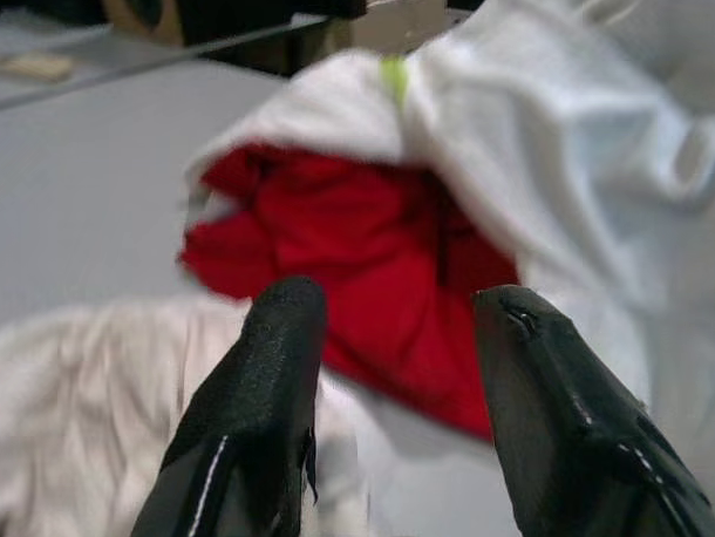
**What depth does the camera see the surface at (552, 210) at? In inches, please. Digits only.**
9.3

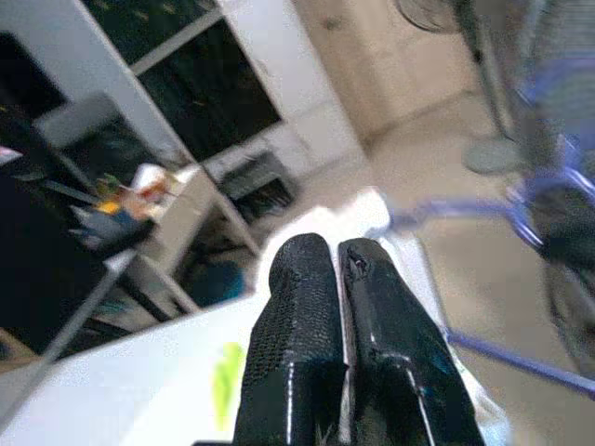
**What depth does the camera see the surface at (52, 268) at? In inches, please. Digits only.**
34.2

